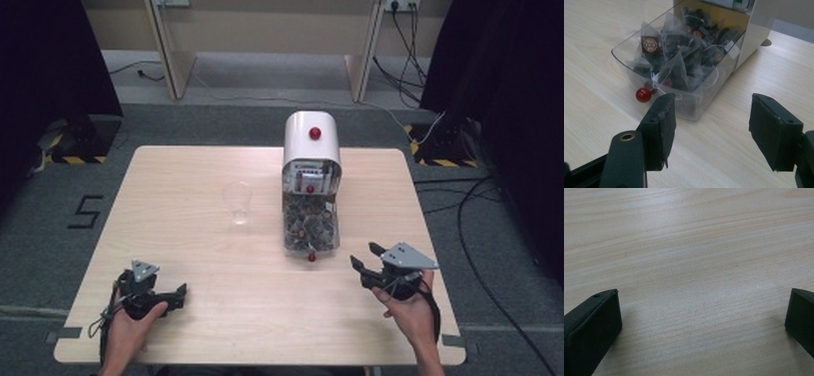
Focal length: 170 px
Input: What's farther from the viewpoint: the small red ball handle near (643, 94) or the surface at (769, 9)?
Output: the surface at (769, 9)
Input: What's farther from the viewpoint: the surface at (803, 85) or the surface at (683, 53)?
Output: the surface at (803, 85)
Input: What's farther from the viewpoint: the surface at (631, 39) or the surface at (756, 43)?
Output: the surface at (756, 43)
